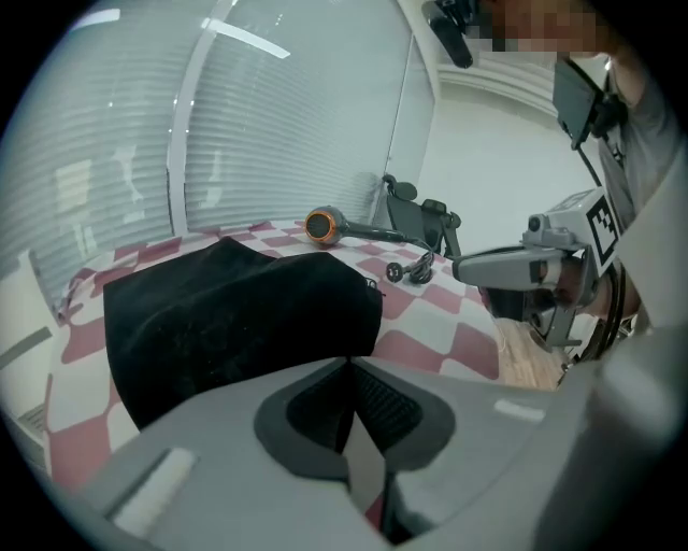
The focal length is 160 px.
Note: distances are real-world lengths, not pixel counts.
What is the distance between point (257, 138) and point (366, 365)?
569 millimetres

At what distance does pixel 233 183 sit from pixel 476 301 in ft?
2.120

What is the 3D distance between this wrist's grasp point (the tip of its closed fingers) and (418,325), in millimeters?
111

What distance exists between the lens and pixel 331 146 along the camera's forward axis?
1.833 ft

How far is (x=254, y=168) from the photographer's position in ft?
1.245

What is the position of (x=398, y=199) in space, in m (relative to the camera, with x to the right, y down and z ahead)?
(0.321, -0.471, 0.913)

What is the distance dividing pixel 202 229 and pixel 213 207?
0.217ft

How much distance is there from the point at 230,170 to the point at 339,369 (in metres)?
0.511

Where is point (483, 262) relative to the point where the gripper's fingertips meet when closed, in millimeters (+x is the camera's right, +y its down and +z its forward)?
(110, -66, 5)

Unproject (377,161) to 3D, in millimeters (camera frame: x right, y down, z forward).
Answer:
(199, -710, 873)

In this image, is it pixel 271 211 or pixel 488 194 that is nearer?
pixel 271 211

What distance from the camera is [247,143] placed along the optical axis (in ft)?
1.075

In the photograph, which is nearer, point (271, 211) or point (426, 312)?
point (426, 312)

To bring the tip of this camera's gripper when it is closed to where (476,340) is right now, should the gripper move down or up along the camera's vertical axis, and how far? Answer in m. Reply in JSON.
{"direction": "down", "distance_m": 0.031}

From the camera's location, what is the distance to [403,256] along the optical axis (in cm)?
41.8

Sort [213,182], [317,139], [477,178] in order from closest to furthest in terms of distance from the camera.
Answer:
[213,182] → [317,139] → [477,178]

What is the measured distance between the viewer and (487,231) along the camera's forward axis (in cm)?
159.5

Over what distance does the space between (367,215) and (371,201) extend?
98mm

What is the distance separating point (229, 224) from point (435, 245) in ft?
6.981

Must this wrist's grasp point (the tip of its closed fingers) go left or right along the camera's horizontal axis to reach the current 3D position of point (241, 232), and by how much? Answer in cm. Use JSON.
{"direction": "left", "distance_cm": 28.2}

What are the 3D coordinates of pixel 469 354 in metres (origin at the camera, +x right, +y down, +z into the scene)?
(0.142, 0.090, 0.150)

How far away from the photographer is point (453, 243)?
139.7cm

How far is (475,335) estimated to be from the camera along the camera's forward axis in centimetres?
18.1

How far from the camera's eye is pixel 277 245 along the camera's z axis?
0.338m

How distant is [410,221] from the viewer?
98.1 cm

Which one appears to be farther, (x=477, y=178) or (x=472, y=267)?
(x=477, y=178)

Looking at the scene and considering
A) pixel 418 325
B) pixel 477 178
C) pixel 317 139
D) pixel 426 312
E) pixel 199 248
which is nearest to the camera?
pixel 418 325
